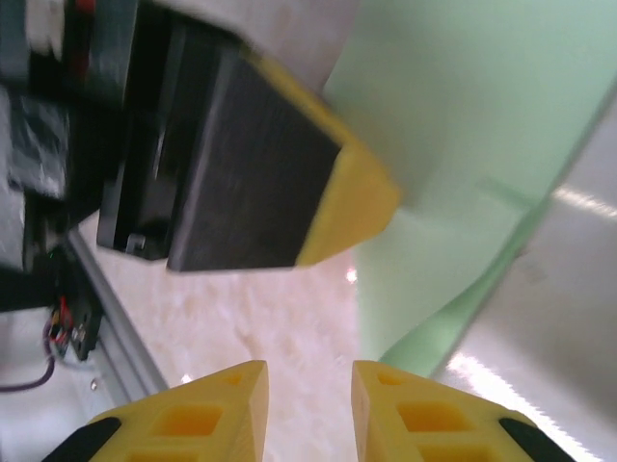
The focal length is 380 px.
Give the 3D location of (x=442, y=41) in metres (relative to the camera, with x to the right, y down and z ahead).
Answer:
(0.045, -0.065, 0.127)

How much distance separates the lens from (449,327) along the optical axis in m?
0.127

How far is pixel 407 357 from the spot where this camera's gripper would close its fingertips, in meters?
0.057

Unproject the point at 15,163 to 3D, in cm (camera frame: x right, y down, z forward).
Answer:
(-5.5, -1.3, 7.0)

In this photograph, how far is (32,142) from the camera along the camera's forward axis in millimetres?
69

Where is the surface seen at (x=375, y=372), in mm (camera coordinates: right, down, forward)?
(14, 30, 81)

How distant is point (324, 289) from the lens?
0.163 m

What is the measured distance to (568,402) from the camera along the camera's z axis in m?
0.104

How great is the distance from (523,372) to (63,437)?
48.8 centimetres

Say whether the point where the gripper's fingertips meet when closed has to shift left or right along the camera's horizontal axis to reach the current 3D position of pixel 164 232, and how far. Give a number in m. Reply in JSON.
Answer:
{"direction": "left", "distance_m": 0.038}

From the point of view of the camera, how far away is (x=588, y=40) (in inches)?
3.96

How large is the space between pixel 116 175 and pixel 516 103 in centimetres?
11.3

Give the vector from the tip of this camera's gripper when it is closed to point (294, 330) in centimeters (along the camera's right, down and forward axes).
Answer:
(-0.7, 0.9, 8.1)

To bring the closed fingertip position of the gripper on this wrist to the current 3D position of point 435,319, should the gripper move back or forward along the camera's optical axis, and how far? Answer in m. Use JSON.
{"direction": "forward", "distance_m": 0.037}

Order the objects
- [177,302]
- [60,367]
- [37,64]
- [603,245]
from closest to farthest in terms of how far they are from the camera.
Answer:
[37,64]
[603,245]
[177,302]
[60,367]

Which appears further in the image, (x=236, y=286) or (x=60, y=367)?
(x=60, y=367)

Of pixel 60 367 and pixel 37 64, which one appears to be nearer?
pixel 37 64

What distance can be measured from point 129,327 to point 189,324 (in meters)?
0.095

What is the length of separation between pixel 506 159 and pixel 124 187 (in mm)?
107

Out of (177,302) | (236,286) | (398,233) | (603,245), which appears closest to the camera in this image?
(603,245)

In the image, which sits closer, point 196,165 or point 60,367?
point 196,165

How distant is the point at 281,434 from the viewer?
181 millimetres

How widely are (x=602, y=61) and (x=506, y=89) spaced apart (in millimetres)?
23

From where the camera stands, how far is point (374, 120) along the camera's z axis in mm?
145

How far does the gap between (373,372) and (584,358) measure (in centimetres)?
6.5

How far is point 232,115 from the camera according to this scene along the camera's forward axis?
7.9 cm

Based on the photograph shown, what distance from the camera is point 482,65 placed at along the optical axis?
0.119 metres
